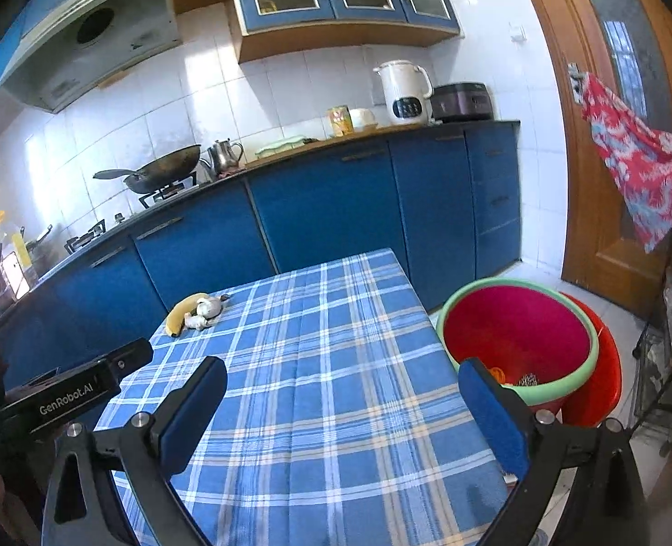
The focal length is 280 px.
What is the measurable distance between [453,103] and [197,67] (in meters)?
1.220

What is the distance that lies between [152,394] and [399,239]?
884mm

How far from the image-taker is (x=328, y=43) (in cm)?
102.0

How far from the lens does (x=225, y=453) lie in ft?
0.790

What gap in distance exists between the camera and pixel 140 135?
3.023ft

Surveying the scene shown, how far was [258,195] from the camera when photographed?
759 mm

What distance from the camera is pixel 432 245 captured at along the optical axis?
3.460 ft

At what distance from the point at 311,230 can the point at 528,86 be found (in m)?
1.196

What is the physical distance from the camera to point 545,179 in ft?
3.283

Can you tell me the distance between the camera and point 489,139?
3.251 ft

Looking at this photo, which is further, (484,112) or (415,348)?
(484,112)

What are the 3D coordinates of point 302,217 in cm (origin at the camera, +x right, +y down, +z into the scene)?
(-10.0, -16.6, 82.9)

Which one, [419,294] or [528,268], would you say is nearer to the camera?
[419,294]

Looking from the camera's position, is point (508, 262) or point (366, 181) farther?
point (508, 262)

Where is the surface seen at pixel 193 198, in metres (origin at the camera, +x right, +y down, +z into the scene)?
(-0.400, -0.208, 0.691)

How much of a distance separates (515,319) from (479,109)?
1141mm

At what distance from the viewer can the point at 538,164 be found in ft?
3.290

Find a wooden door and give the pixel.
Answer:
[591,182]
